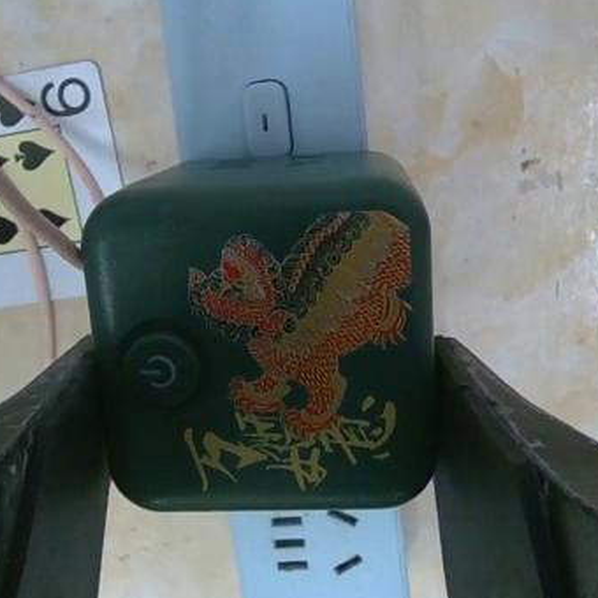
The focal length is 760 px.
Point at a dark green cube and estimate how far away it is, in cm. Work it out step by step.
Pixel: (259, 292)
Endpoints: (96, 342), (431, 327)
Size in the image = √((431 - 96)² + (342 - 327)²) = 335 px
True size ≈ 5.4 cm
Distance = focal length · true size / size in the image = 760 · 5.4 / 335 = 12.3 cm
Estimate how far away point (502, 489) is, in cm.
9.2
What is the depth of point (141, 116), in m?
0.203
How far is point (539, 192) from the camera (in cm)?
19.6
